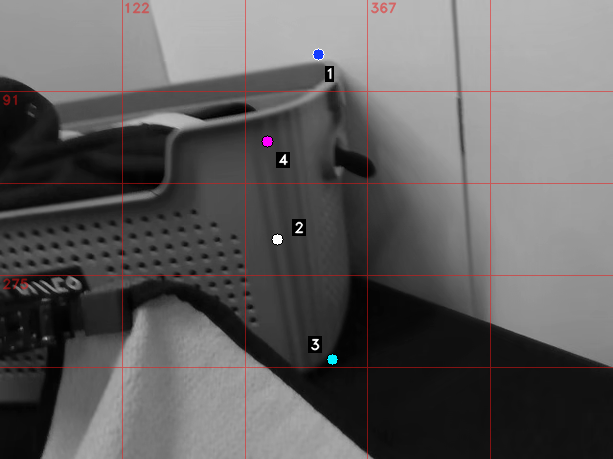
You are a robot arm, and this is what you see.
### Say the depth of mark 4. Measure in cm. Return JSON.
{"estimate_cm": 33.5}

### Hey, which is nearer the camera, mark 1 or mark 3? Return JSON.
{"estimate": "mark 3"}

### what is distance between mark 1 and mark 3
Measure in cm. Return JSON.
{"estimate_cm": 27.9}

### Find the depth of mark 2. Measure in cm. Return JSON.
{"estimate_cm": 36.3}

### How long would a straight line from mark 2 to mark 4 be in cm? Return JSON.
{"estimate_cm": 6.4}

